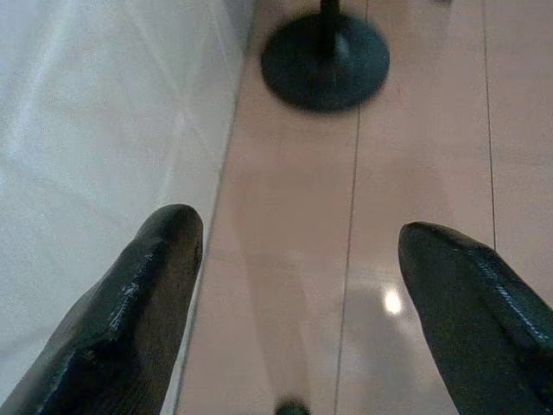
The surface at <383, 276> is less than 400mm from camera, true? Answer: No.
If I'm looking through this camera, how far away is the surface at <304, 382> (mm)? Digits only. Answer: 632
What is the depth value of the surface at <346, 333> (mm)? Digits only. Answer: 649
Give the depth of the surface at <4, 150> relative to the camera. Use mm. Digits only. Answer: 226
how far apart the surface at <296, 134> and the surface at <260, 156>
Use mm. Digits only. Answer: 95
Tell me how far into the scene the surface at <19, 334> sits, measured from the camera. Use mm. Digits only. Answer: 253
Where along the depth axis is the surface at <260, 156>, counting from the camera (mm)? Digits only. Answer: 774
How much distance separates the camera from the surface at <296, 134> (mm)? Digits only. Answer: 783
